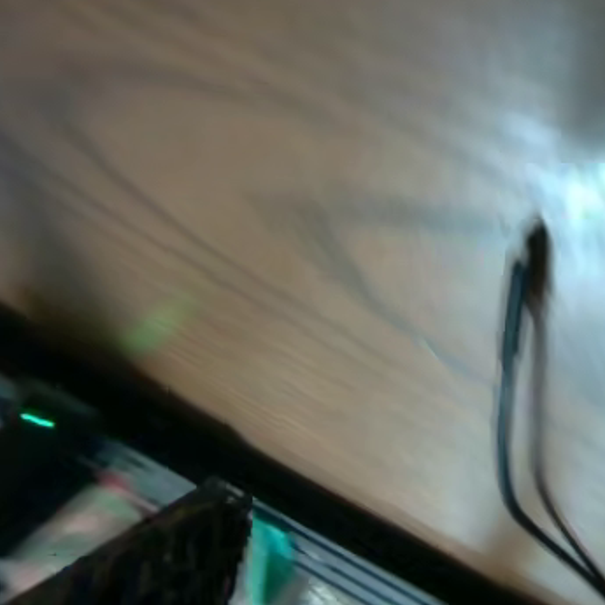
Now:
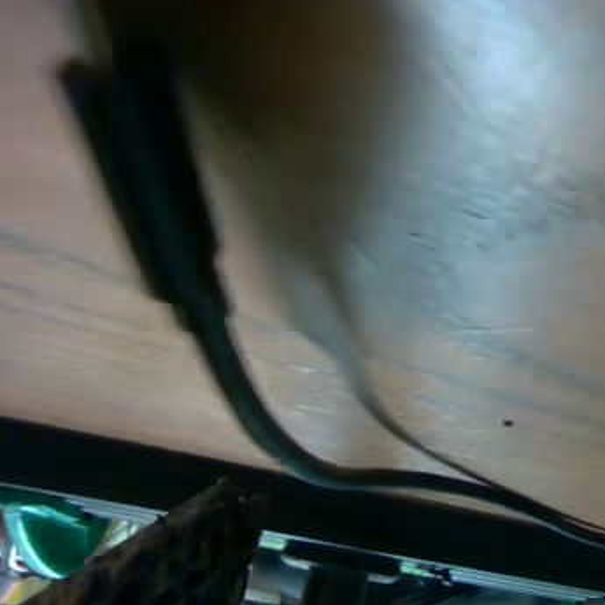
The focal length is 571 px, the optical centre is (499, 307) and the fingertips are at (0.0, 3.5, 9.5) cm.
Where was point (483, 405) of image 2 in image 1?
out of view
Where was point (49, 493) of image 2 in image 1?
[286, 520]
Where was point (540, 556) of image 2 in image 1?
out of view
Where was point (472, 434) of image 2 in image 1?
[596, 504]
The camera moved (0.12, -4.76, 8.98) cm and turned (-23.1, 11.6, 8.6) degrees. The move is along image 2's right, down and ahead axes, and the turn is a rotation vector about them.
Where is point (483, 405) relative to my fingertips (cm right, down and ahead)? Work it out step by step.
Match in image 1: out of view, so can't triangulate
Depth by eye ≈ 11.6 cm
Right of the camera = (x - centre x) · depth / focal length = (483 - 499) · 11.6 / 571 = -0.3 cm
Down from the camera = (y - centre y) · depth / focal length = (405 - 307) · 11.6 / 571 = 2.0 cm
From the fingertips = (right, down, depth) - fingertips = (-0.3, 2.0, 11.6) - (0.0, 3.5, 9.5) = (-0.3, -1.5, 2.1) cm
Between the fingers? no
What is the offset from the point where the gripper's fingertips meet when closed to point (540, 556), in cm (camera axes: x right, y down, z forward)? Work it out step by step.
Match in image 1: out of view, so can't triangulate
Depth by eye ≈ 21.4 cm
Right of the camera = (x - centre x) · depth / focal length = (540 - 499) · 21.4 / 571 = 1.5 cm
Down from the camera = (y - centre y) · depth / focal length = (556 - 307) · 21.4 / 571 = 9.3 cm
From the fingertips = (right, down, depth) - fingertips = (1.5, 9.3, 21.4) - (0.0, 3.5, 9.5) = (1.5, 5.8, 11.9) cm
Between the fingers? no
